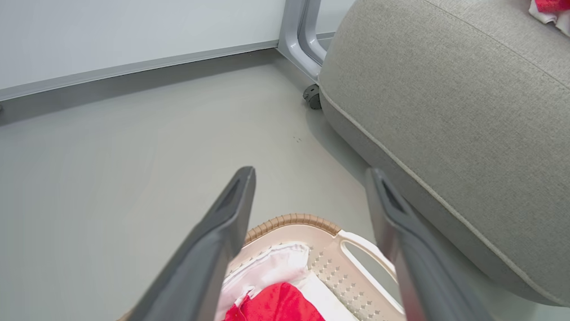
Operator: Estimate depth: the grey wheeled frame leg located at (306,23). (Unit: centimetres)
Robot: The grey wheeled frame leg located at (306,23) sits about 70.1 centimetres away.
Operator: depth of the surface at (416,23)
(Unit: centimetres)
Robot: Close to 36.5 centimetres.
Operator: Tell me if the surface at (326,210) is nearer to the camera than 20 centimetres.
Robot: No
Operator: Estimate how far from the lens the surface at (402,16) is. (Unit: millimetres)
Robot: Estimated at 377 millimetres.
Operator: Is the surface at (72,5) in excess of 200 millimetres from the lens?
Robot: Yes
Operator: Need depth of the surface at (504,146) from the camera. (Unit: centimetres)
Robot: I'd say 31.9 centimetres.
